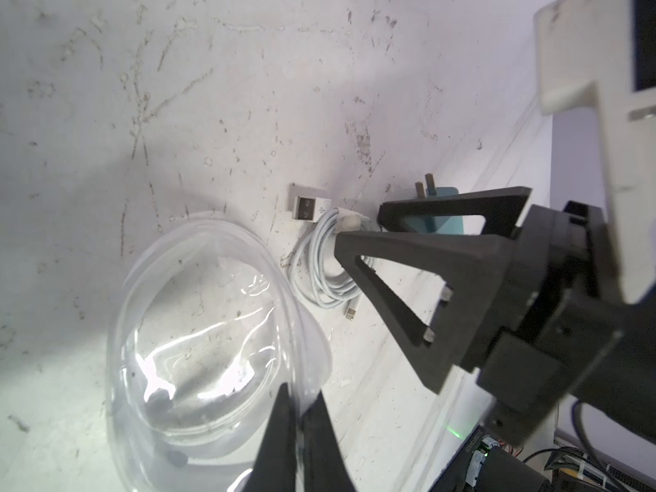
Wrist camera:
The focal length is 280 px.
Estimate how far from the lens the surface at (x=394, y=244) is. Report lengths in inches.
5
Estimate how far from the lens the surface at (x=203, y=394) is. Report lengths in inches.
5
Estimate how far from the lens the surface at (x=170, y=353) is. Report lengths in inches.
5
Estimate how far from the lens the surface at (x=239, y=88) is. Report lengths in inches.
5
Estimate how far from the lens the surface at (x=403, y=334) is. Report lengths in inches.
5
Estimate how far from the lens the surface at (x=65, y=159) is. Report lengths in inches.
4
